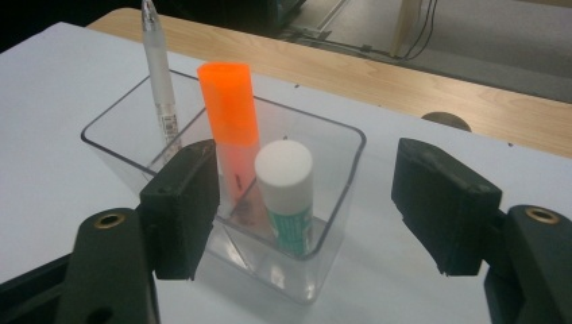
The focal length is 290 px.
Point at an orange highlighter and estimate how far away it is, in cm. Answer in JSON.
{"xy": [231, 111], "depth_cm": 14.0}
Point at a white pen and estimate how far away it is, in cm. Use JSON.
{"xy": [161, 74], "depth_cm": 16.4}
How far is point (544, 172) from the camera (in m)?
0.231
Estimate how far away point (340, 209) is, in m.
0.130
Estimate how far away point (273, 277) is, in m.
0.177
